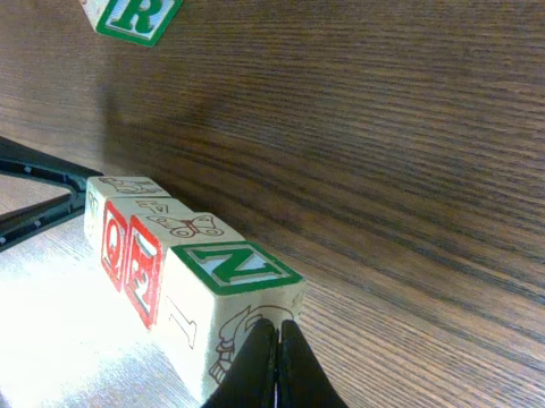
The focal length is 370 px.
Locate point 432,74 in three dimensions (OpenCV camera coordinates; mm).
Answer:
(47, -39, 109)

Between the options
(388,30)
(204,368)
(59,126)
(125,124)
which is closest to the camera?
(204,368)

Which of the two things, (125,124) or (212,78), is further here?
(125,124)

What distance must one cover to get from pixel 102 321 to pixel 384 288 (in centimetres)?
19.1

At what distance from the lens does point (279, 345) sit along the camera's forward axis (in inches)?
3.22

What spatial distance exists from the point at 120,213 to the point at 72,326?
0.596ft

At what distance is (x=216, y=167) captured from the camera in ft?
0.535

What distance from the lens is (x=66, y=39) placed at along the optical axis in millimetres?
226

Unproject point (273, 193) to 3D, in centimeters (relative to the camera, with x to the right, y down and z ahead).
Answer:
(0.0, -0.4, 14.6)

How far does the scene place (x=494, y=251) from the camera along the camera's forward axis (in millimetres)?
104

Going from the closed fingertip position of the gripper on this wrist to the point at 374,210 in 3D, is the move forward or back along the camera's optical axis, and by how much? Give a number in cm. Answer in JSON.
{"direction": "forward", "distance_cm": 2.8}

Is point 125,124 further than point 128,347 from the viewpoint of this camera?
No

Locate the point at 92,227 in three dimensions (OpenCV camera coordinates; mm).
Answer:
(-76, 10, 155)

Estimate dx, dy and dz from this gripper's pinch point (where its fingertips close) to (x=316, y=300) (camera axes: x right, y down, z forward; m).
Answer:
(0.016, 0.002, 0.045)

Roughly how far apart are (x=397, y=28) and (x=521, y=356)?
103mm

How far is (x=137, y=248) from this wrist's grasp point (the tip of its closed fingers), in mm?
54

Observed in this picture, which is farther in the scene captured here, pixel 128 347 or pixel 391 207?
pixel 128 347

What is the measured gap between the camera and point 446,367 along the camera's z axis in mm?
115

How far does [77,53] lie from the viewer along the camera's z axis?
21.9 cm

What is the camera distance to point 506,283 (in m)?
0.103

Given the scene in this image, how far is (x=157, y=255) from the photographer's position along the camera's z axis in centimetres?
10.8

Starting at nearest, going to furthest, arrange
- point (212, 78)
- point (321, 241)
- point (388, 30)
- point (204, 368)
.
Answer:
point (204, 368) → point (388, 30) → point (321, 241) → point (212, 78)

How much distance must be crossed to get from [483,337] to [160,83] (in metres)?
0.168

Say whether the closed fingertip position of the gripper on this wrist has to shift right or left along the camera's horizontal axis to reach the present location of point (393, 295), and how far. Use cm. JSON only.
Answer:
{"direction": "right", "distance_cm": 4.0}

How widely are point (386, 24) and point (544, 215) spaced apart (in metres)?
0.072

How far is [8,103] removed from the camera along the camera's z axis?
0.939 feet
